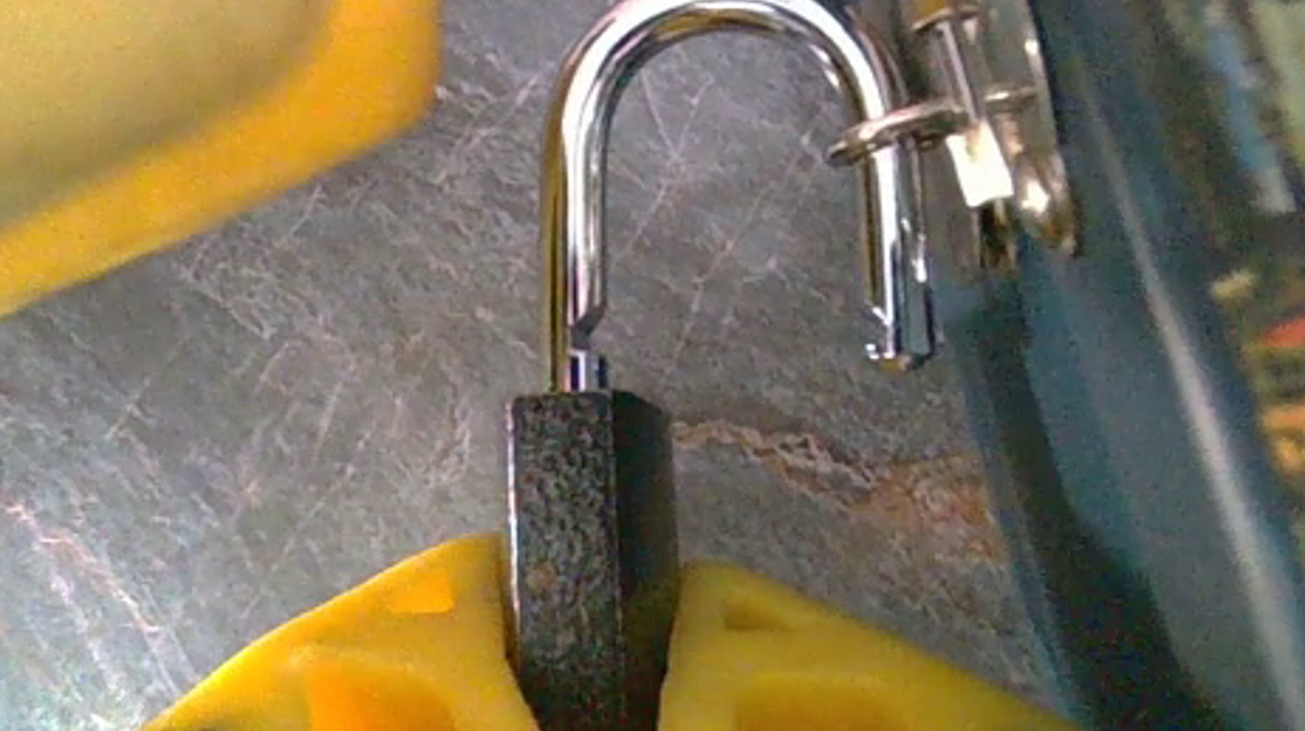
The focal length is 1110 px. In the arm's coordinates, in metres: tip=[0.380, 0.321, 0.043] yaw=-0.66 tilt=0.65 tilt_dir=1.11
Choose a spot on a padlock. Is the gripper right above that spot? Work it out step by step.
Padlock: at (591, 554)
Going straight down, the gripper lands at: (620, 617)
Gap right in the image ≈ 0.001 m
Gap up in the image ≈ 0.007 m
Image right, in the arm's axes = (cos(yaw), sin(yaw)) = (cos(-0.66), sin(-0.66)) = (0.790, -0.613)
Image up, in the arm's axes = (-sin(yaw), cos(yaw)) = (0.613, 0.790)
Move = gap right * image right + gap up * image up = 0.001 * (0.790, -0.613) + 0.007 * (0.613, 0.790) = (0.005, 0.005) m
Goal = tip + move = (0.380, 0.321) + (0.005, 0.005) = (0.385, 0.326) m
Distance to move = sqrt(0.005^2 + 0.005^2) = 0.007 m
Lined up (within 0.02 m)? 0.007 < 0.02, so yes
